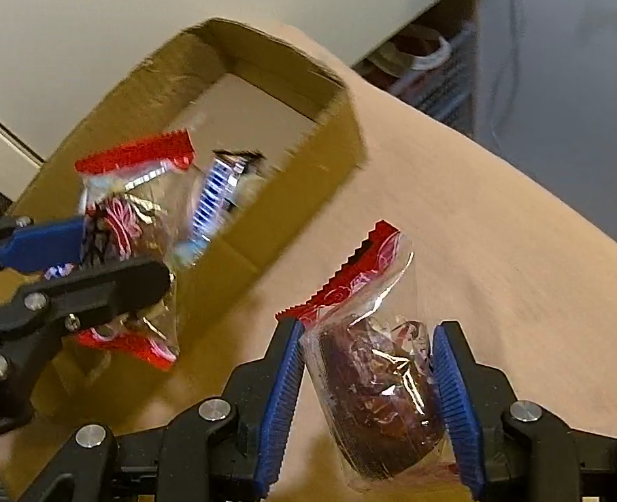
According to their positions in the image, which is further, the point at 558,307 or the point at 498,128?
the point at 498,128

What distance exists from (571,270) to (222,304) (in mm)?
189

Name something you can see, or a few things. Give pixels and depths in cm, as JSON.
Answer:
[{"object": "peach-covered table", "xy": [567, 285], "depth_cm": 18.6}]

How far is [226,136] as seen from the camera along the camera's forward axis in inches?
11.35

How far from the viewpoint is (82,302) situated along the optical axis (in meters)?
0.11

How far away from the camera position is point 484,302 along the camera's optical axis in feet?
0.65

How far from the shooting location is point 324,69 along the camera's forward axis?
0.20m

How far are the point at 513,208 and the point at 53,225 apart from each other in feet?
0.73

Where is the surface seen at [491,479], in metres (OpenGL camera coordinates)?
(0.030, -0.041, -0.060)

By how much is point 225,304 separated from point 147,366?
5.7 cm

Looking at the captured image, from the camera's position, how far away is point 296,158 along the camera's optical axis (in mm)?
194

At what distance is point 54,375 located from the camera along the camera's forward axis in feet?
0.75

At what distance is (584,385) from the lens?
16.5 cm

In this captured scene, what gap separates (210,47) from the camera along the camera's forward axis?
0.965 feet

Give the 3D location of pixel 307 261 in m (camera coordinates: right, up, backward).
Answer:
(-0.001, -0.006, -0.238)

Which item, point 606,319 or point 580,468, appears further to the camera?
point 606,319

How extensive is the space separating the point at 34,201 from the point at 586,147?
800mm

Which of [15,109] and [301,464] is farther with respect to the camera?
[15,109]
